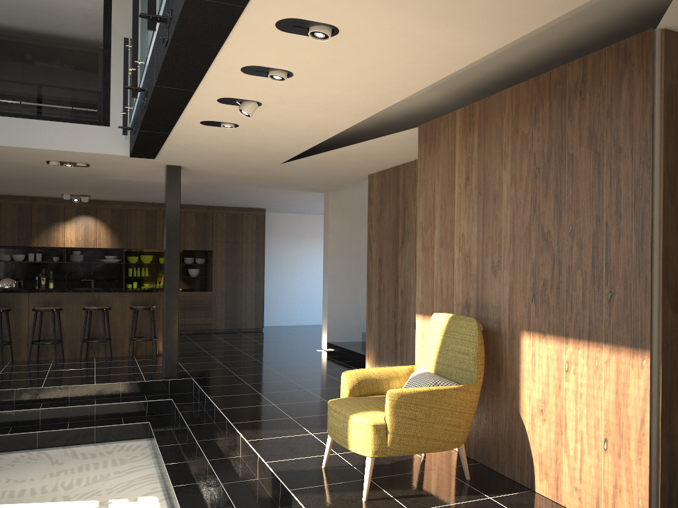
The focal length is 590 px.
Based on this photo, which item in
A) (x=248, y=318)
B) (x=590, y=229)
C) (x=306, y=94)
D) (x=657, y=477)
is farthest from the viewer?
(x=248, y=318)

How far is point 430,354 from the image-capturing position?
4.37m

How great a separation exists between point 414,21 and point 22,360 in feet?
26.1

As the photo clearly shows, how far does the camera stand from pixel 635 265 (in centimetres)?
311

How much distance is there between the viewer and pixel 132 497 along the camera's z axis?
498cm

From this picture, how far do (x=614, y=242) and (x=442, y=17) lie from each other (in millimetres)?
1525

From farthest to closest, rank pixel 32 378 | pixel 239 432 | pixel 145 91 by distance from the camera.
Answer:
pixel 32 378 → pixel 239 432 → pixel 145 91

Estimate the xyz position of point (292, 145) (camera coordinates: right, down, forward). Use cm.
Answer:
(-48, -122, 611)

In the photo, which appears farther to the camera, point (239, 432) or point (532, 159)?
point (239, 432)

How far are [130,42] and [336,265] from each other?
4998mm

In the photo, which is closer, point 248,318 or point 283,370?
point 283,370

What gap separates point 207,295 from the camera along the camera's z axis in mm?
12461

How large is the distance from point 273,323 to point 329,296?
4352mm

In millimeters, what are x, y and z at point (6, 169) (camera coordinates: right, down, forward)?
(-4481, -1257, 7922)

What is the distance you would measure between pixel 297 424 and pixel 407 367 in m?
1.36

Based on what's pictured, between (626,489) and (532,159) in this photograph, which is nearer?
(626,489)

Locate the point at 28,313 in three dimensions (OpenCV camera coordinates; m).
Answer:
(-4.55, 0.76, 8.59)

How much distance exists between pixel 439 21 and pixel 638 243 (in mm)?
1556

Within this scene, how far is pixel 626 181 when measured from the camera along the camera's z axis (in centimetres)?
316

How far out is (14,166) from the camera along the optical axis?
770cm

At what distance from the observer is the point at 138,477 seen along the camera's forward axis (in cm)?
543

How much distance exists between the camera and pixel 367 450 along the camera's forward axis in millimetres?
3625
